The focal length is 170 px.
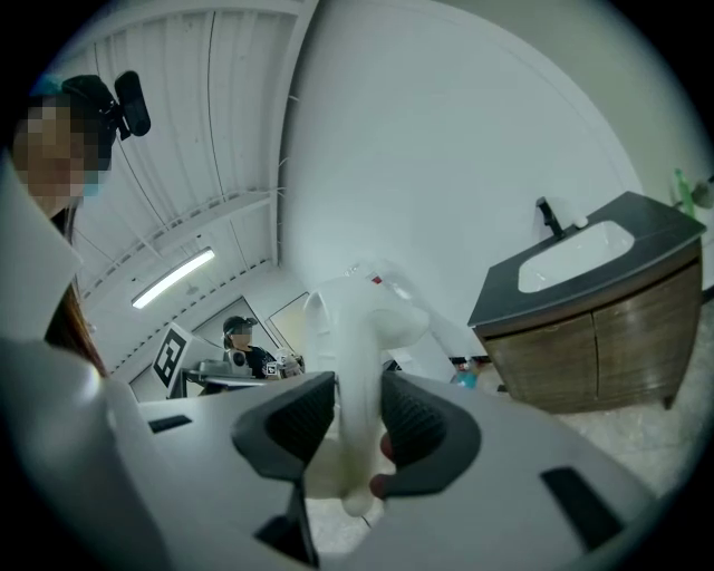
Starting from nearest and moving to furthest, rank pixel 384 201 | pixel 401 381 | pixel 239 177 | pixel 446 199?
pixel 401 381 → pixel 446 199 → pixel 384 201 → pixel 239 177

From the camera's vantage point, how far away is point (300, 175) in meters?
1.45

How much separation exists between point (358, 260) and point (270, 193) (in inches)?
51.46

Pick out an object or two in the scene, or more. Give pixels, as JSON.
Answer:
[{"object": "sink", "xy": [578, 255]}]

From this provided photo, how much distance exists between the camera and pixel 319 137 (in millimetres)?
1046

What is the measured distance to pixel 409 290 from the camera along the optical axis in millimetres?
1297

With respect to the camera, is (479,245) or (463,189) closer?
(463,189)

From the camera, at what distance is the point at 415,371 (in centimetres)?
121.7

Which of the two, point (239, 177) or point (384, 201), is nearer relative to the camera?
point (384, 201)

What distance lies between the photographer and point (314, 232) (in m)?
1.82

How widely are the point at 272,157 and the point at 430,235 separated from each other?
1603mm

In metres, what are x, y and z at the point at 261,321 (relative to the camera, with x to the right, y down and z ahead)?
(-1.710, 0.651, 2.731)

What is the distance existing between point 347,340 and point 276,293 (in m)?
3.27

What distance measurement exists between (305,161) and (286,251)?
176.7 cm

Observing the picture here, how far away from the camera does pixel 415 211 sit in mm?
920

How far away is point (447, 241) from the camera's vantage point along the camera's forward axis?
88.3 cm

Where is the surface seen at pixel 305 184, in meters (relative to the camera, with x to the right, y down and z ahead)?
(-0.518, -0.991, 1.476)

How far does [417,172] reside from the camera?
2.557 feet
